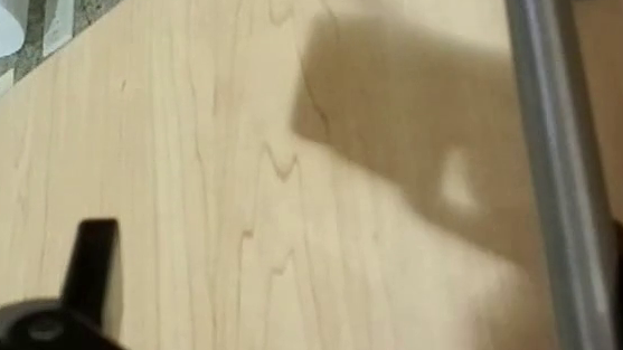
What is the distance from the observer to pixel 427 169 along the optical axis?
0.223 m

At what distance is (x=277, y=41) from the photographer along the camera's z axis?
27.5 centimetres

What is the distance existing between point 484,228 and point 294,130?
7.6cm

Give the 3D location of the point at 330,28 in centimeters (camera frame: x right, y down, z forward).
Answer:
(0.5, -4.6, 25.9)

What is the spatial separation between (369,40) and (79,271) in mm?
141

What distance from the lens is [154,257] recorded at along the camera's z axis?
0.976ft

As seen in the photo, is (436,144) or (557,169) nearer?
(557,169)

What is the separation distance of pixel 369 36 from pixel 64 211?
6.80 inches

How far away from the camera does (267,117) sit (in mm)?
271

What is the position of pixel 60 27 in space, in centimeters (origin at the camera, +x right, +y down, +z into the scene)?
(-32.8, -19.4, 103.9)

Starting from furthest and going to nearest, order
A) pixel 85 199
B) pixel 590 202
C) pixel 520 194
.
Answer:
pixel 85 199, pixel 520 194, pixel 590 202

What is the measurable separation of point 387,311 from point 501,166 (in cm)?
4.8

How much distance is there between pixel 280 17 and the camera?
0.277 meters

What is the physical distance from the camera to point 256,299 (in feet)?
0.840

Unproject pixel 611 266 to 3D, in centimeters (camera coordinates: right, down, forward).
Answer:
(5.0, 1.6, 14.8)

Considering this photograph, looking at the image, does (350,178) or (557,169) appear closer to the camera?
(557,169)

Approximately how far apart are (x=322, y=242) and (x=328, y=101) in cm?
4.3

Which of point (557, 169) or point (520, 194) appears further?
point (520, 194)

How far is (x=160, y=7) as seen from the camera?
1.087ft

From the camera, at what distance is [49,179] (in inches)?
14.46

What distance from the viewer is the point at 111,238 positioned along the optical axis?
143 mm

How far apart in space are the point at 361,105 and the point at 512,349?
0.082m

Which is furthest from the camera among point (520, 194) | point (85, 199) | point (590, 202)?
point (85, 199)
